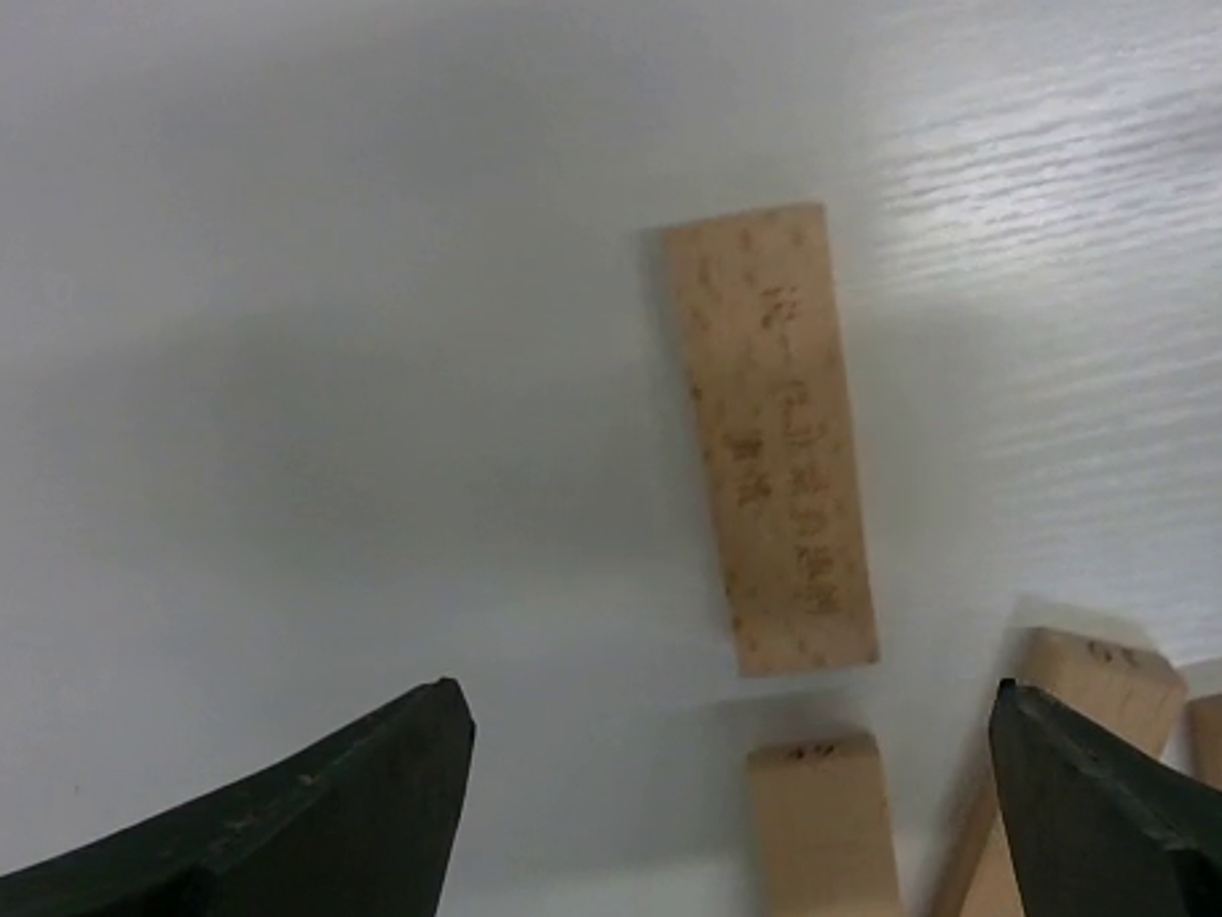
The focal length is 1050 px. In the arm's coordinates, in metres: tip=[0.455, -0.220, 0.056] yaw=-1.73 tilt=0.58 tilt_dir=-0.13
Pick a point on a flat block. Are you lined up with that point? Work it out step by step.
Flat block: pixel (770, 441)
Spot straight below the gripper: (733, 631)
Offset right in the image ≈ 0.007 m
Offset up in the image ≈ 0.033 m
Image right, in the arm's axes = (cos(yaw), sin(yaw)) = (cos(-1.73), sin(-1.73)) = (-0.159, -0.987)
Image up, in the arm's axes = (-sin(yaw), cos(yaw)) = (0.987, -0.159)
Move = offset right · image right + offset up · image up = 0.007 · (-0.159, -0.987) + 0.033 · (0.987, -0.159) = (0.031, -0.012) m
Target = tip + move = (0.455, -0.220) + (0.031, -0.012) = (0.486, -0.232) m
Distance to move = √(0.031² + (-0.012)²) = 0.033 m
Lined up (within 0.02 m)? 0.033 ≥ 0.02, so no
